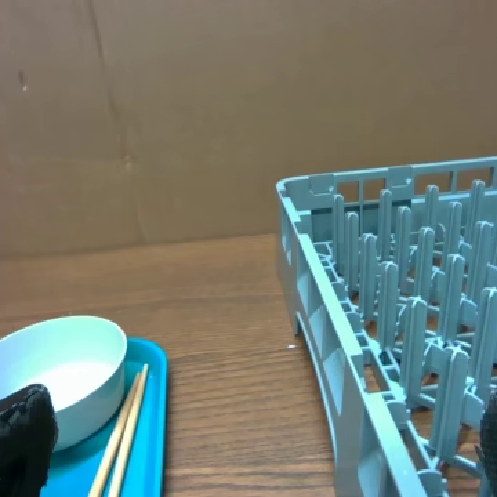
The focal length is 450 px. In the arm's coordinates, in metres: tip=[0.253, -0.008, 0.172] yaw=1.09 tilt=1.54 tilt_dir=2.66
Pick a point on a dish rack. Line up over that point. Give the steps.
Dish rack: at (443, 301)
Going straight down, the gripper lands: below the image
Error right in the image ≈ 0.129 m
Error up in the image ≈ 0.230 m
Image right, in the arm's axes = (cos(yaw), sin(yaw)) = (cos(1.09), sin(1.09)) = (0.462, 0.887)
Image up, in the arm's axes = (-sin(yaw), cos(yaw)) = (-0.887, 0.462)
Move = error right × image right + error up × image up = 0.129 × (0.462, 0.887) + 0.230 × (-0.887, 0.462) = (-0.144, 0.221) m
Target = tip + move = (0.253, -0.008) + (-0.144, 0.221) = (0.109, 0.213) m
Distance to move = √((-0.144)² + 0.221²) = 0.264 m
Lined up to begin with (within 0.02 m)? 0.264 ≥ 0.02, so no
